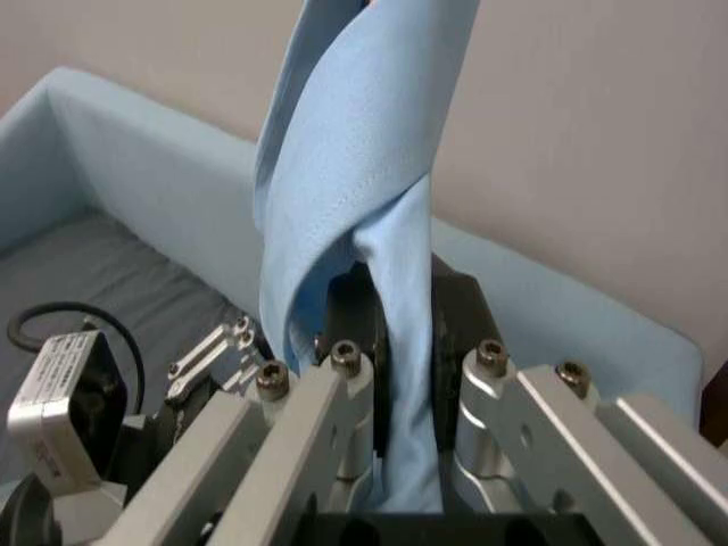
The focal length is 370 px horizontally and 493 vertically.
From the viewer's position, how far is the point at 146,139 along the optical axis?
41.12 inches

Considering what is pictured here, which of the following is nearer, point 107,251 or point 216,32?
point 216,32

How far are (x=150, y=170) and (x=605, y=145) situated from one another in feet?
3.719

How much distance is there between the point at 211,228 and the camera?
107.9 centimetres

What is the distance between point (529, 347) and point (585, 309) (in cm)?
10.2

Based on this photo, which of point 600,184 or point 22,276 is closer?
point 600,184

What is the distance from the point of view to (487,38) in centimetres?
56.9

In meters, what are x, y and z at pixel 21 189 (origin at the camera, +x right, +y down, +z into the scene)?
(-1.120, -0.193, 1.228)

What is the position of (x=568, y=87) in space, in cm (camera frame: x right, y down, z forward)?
(30.9, -20.1, 55.1)

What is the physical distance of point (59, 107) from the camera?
1.216 metres

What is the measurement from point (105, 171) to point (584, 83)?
1389 millimetres

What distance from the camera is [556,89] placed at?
0.560 meters

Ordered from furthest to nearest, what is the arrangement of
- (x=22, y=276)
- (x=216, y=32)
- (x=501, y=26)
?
(x=22, y=276) > (x=216, y=32) > (x=501, y=26)

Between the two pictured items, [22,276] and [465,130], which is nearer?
[465,130]

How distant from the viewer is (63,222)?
134.8 centimetres

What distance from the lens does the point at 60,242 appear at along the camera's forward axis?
127.8 centimetres

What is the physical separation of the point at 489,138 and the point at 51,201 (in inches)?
57.80

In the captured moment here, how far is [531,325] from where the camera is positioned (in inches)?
25.37

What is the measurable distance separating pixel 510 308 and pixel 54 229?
1514 mm

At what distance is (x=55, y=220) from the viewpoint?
1330 mm

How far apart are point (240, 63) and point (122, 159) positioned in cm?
57.3

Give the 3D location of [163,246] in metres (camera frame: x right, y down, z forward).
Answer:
(-0.679, -0.057, 1.284)

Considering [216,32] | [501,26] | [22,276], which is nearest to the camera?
[501,26]
